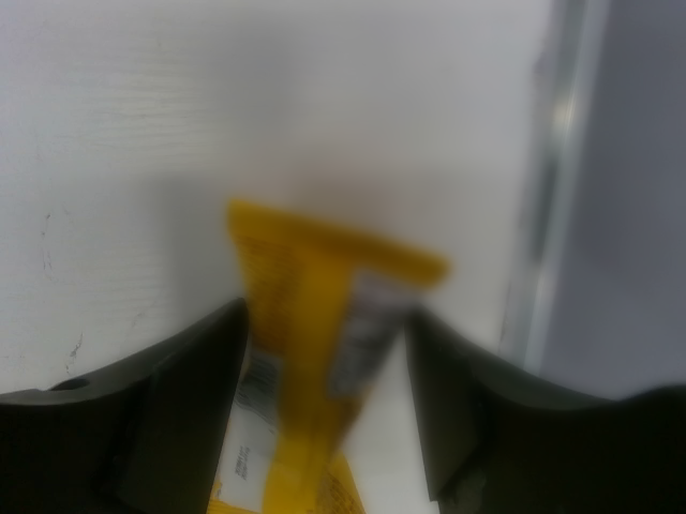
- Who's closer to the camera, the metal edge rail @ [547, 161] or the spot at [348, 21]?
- the spot at [348, 21]
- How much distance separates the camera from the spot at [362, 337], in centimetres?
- 12.6 centimetres
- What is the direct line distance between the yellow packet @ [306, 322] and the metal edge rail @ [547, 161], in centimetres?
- 11.2 centimetres
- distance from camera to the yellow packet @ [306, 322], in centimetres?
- 12.3 centimetres
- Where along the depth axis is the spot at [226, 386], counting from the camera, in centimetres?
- 11.8 centimetres
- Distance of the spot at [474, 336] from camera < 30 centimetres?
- yes
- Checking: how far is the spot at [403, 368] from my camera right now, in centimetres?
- 17.6 centimetres
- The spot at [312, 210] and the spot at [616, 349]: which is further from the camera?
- the spot at [616, 349]
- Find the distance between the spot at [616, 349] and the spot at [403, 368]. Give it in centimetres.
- 9.4 centimetres
